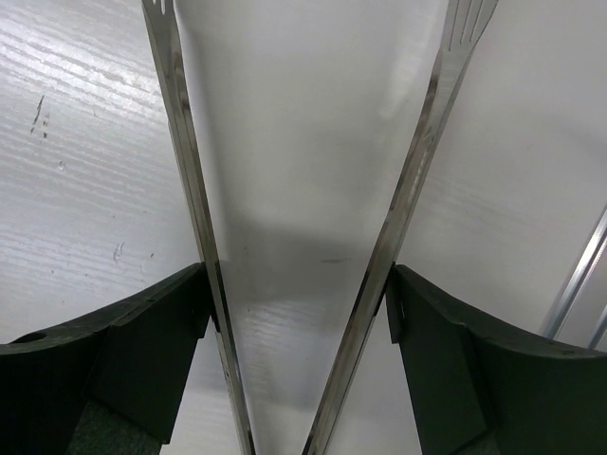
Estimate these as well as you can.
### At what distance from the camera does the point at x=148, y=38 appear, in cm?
12.7

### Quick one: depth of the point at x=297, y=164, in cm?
14.5

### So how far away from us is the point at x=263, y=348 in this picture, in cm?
16.5

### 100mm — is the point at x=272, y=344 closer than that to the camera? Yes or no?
no

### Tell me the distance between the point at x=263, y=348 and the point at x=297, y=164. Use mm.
82

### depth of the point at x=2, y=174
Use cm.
13.2

